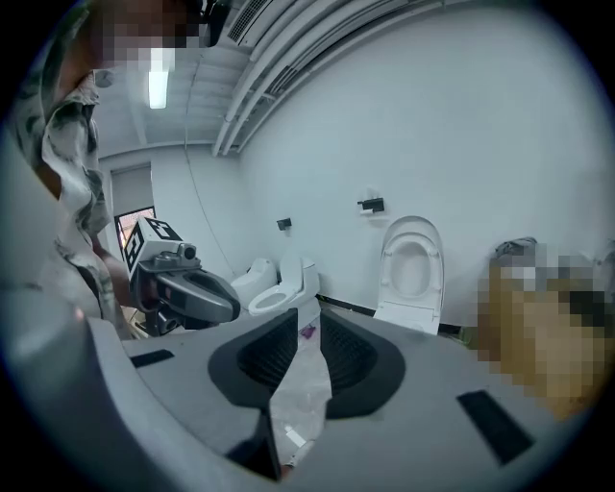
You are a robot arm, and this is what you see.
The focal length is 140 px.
1. From where this photo was taken, how far away is pixel (328, 204), in meters? Number only.
1.38
2. Of pixel (246, 155) and pixel (312, 307), which has the smaller depth?
pixel (312, 307)
3. Kindly provide the distance between pixel (328, 204) and pixel (272, 211). Report lengths in meters. Number only.
1.02
4. Now find how far pixel (360, 189) is from pixel (291, 286). Report lengths in meters. Number only.
1.12
5. Give me the range from the camera to pixel (360, 189). Report lengths in meters. Number only.
1.12
6. Tell me how far into the scene pixel (291, 286) sits, measured from the camera. Report lengths in meters. Number only.
1.44
